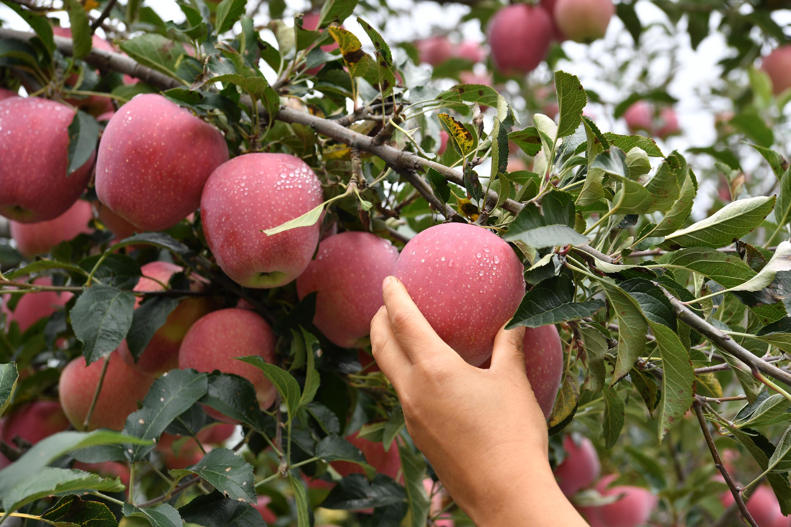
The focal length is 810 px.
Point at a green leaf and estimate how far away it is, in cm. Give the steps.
Position in the image: (724, 224)
Opposite edges: (665, 243), (773, 203)
Size in pixels = sqrt((773 - 665)**2 + (243 - 203)**2) = 115 px
Actual size ~ 7.8 cm
Distance from the camera = focal length * actual size / size in pixels = 810 * 7.8 / 115 = 54.9 cm
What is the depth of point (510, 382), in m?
0.518
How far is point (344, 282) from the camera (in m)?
0.679
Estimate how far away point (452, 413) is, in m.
0.508
